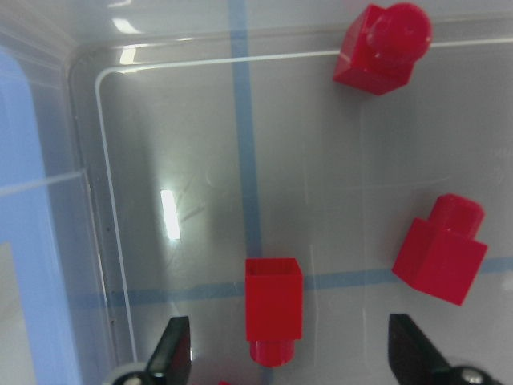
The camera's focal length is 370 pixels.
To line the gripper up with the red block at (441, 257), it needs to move 8.5 centimetres right.
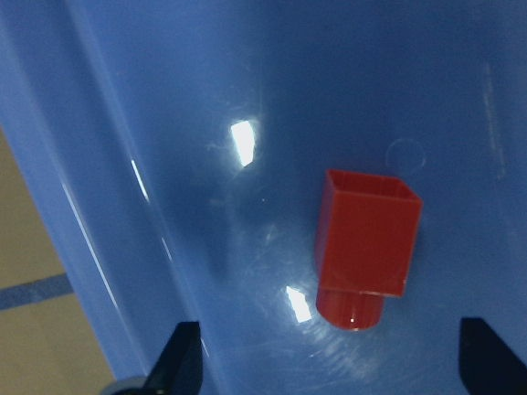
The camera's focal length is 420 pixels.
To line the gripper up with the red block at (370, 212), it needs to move 1.4 centimetres right.
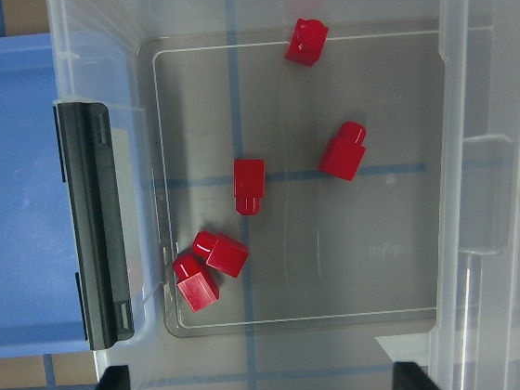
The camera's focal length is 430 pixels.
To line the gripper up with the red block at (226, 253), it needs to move 1.4 centimetres left.
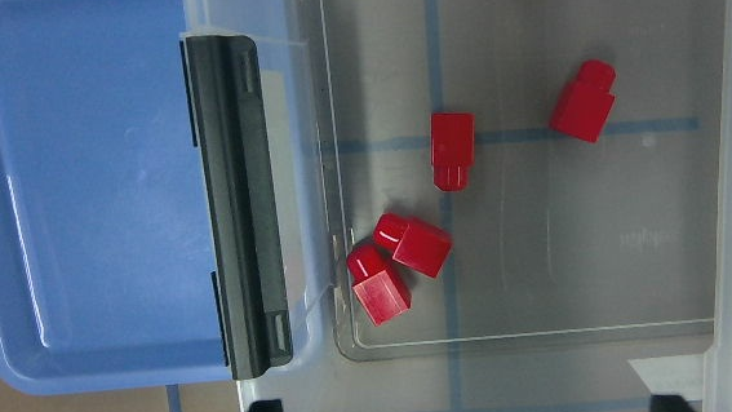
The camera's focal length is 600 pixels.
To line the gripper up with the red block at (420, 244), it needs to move 1.2 centimetres left.
